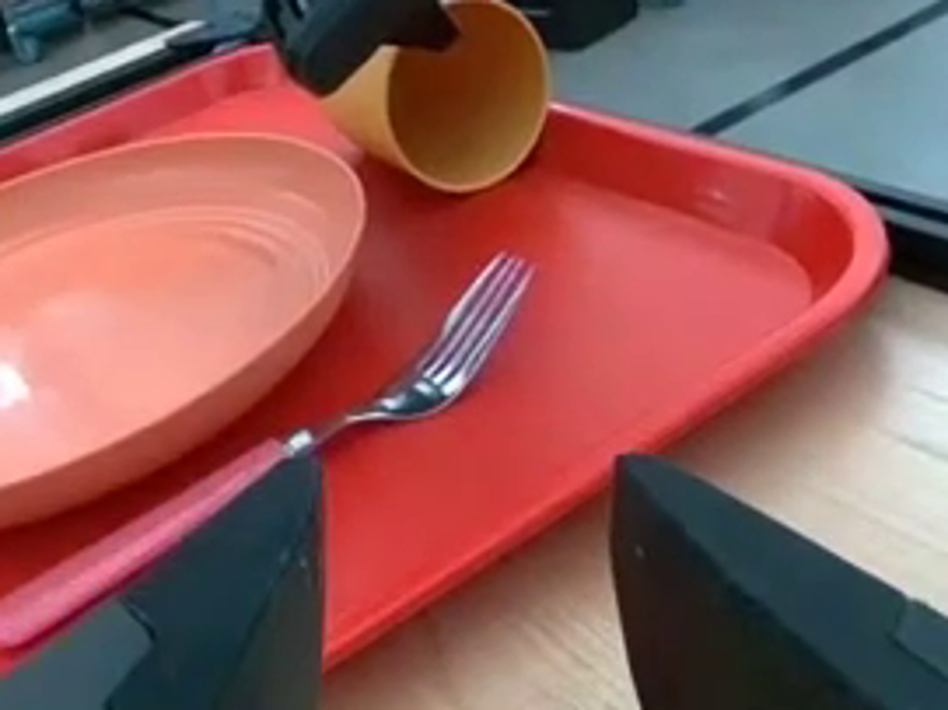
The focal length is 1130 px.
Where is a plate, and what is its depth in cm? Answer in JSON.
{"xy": [75, 320], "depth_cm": 45.8}
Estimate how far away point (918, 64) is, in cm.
244.0
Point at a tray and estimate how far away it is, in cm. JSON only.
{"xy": [704, 250], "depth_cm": 38.9}
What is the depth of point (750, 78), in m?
2.594
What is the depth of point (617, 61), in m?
2.881
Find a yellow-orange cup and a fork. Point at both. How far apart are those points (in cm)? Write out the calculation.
Yellow-orange cup: pixel (439, 110), depth ≈ 48.8 cm
Fork: pixel (43, 603), depth ≈ 30.6 cm
Gap across the image ≈ 20.5 cm
Depth gap = 48.8 - 30.6 = 18.2 cm
Straight-line distance = √(gap across the image² + depth gap²) = √(20.5² + 18.2²) = 27.4 cm
